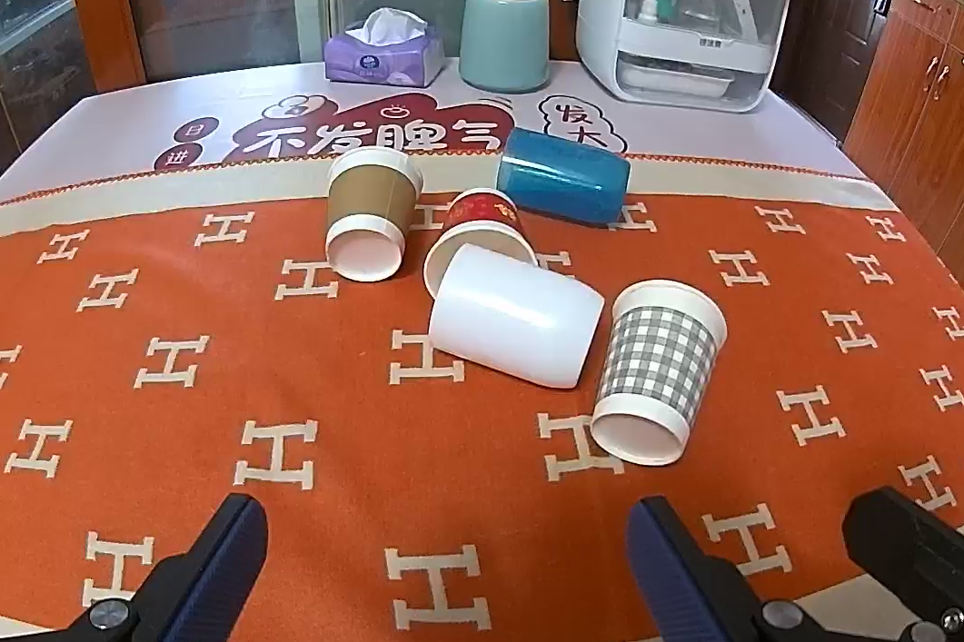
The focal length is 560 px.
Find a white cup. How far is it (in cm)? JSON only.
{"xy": [511, 317], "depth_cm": 31.8}
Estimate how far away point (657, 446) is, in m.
0.29
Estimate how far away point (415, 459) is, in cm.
30.6
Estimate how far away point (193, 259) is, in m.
0.42
